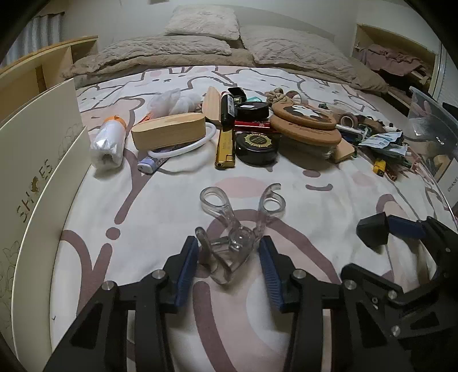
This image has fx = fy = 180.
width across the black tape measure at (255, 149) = 5 cm
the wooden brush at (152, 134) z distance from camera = 16 cm
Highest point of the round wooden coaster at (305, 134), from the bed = 4 cm
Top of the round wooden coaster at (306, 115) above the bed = 4 cm
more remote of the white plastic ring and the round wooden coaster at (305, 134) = the white plastic ring
